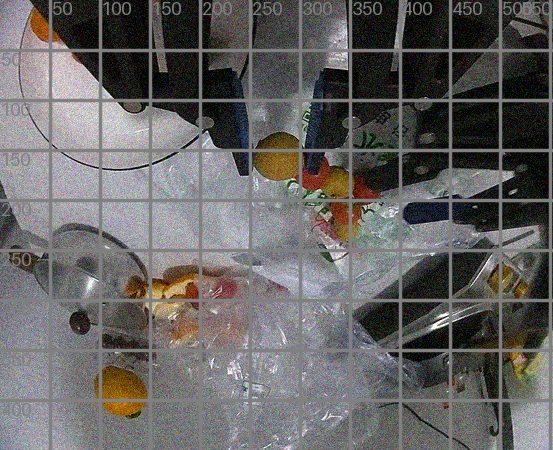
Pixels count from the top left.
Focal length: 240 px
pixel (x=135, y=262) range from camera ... 255 mm
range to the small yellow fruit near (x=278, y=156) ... 108 mm
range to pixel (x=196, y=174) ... 178 mm
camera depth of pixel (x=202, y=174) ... 180 mm
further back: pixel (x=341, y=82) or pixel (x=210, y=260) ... pixel (x=210, y=260)
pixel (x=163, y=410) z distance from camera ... 344 mm
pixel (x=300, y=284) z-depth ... 217 mm
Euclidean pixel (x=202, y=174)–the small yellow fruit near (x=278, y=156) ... 93 mm
